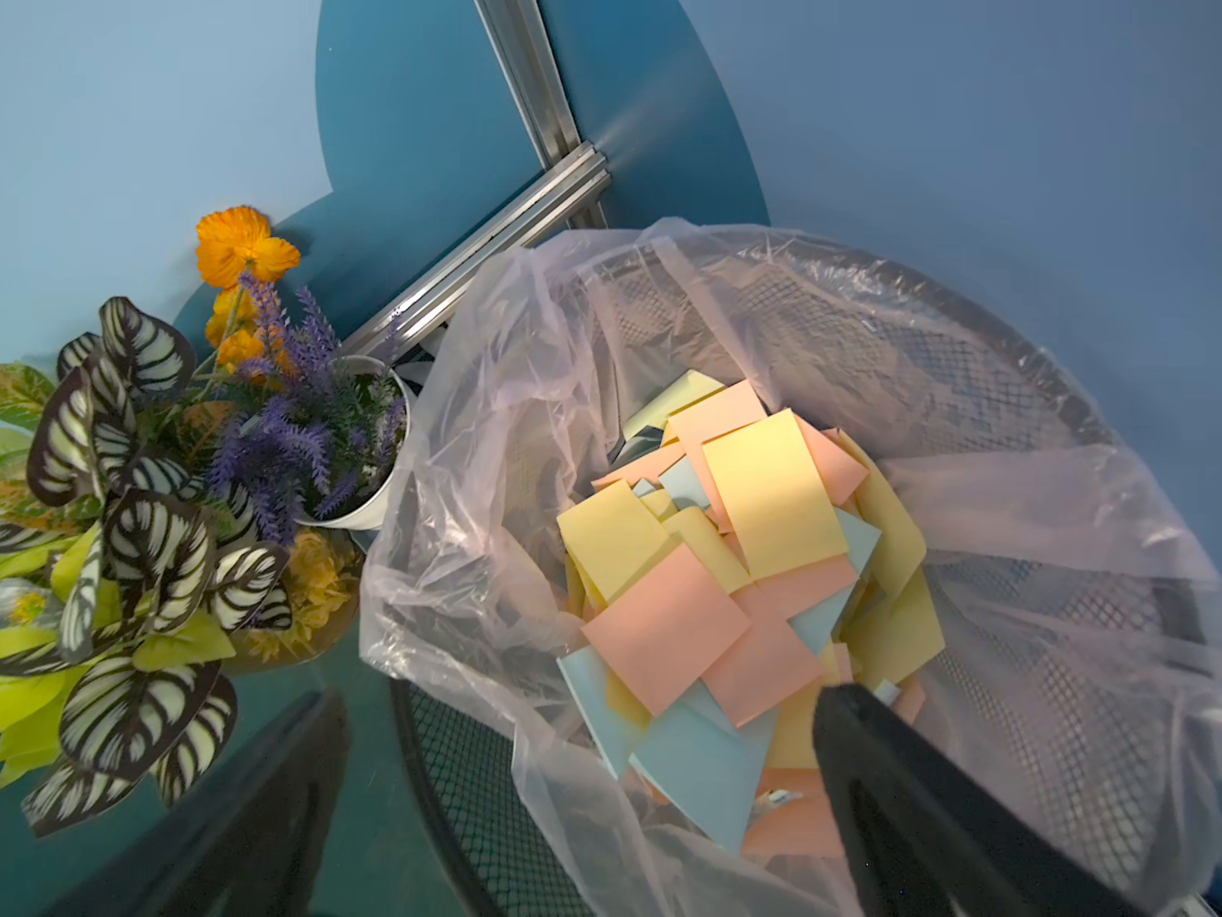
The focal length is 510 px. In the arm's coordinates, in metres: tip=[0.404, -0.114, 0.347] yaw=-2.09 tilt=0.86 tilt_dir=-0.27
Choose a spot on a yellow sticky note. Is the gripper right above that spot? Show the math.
Yellow sticky note: pixel (776, 501)
Where the gripper would land: (663, 689)
Error right in the image ≈ 0.058 m
Error up in the image ≈ 0.077 m
Image right, in the arm's axes = (cos(yaw), sin(yaw)) = (cos(-2.09), sin(-2.09)) = (-0.496, -0.868)
Image up, in the arm's axes = (-sin(yaw), cos(yaw)) = (0.868, -0.496)
Move = error right × image right + error up × image up = 0.058 × (-0.496, -0.868) + 0.077 × (0.868, -0.496) = (0.038, -0.089) m
Goal = tip + move = (0.404, -0.114) + (0.038, -0.089) = (0.442, -0.203) m
Distance to move = √(0.038² + (-0.089)²) = 0.097 m
Lined up (within 0.02 m)? 0.097 ≥ 0.02, so no
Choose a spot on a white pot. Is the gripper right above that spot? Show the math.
White pot: pixel (353, 523)
Where the gripper would land: (663, 689)
Error right in the image ≈ -0.239 m
Error up in the image ≈ 0.100 m
Image right, in the arm's axes = (cos(yaw), sin(yaw)) = (cos(-2.09), sin(-2.09)) = (-0.496, -0.868)
Image up, in the arm's axes = (-sin(yaw), cos(yaw)) = (0.868, -0.496)
Move = error right × image right + error up × image up = -0.239 × (-0.496, -0.868) + 0.100 × (0.868, -0.496) = (0.205, 0.158) m
Goal = tip + move = (0.404, -0.114) + (0.205, 0.158) = (0.609, 0.044) m
Distance to move = √(0.205² + 0.158²) = 0.259 m
Lined up (within 0.02 m)? 0.259 ≥ 0.02, so no
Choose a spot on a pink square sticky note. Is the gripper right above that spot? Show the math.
Pink square sticky note: pixel (725, 412)
Where the gripper would land: (663, 689)
Error right in the image ≈ 0.039 m
Error up in the image ≈ 0.118 m
Image right, in the arm's axes = (cos(yaw), sin(yaw)) = (cos(-2.09), sin(-2.09)) = (-0.496, -0.868)
Image up, in the arm's axes = (-sin(yaw), cos(yaw)) = (0.868, -0.496)
Move = error right × image right + error up × image up = 0.039 × (-0.496, -0.868) + 0.118 × (0.868, -0.496) = (0.083, -0.092) m
Goal = tip + move = (0.404, -0.114) + (0.083, -0.092) = (0.487, -0.206) m
Distance to move = √(0.083² + (-0.092)²) = 0.124 m
Lined up (within 0.02 m)? 0.124 ≥ 0.02, so no
